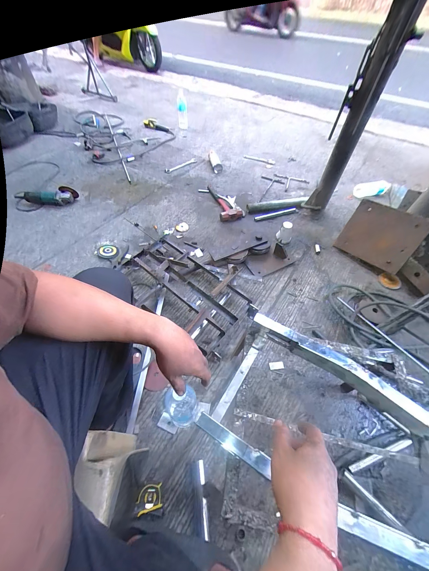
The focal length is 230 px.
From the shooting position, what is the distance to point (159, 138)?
6.273 feet

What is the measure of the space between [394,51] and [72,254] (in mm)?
1480

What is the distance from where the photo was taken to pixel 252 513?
381 millimetres

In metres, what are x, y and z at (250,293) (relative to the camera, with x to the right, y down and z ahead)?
(0.159, 0.037, 1.010)

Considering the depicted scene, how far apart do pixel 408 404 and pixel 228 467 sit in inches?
14.41

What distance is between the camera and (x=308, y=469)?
0.836 feet

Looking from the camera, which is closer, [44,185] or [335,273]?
[335,273]

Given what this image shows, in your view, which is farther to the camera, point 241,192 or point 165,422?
point 241,192

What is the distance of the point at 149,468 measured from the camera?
2.057 ft

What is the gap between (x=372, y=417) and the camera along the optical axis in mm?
726

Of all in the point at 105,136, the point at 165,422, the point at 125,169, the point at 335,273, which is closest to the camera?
the point at 165,422

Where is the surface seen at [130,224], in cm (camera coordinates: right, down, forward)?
(-46.4, -33.7, 125.2)

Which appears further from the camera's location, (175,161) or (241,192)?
(175,161)

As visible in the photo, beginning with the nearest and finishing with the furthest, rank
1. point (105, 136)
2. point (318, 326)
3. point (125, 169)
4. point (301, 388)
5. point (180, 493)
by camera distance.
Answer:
point (180, 493)
point (301, 388)
point (318, 326)
point (125, 169)
point (105, 136)

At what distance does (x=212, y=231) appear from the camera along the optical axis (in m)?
1.286

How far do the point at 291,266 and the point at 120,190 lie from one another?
1.172 m

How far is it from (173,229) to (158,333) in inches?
38.41

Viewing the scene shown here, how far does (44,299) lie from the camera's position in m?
0.330

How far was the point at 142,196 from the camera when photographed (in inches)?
55.71

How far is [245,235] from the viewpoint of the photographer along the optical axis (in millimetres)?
1231

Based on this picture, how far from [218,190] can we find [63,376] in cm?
144.5

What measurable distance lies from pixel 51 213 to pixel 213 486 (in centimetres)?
148.9

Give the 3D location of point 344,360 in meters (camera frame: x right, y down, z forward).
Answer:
(0.274, 0.159, 0.479)
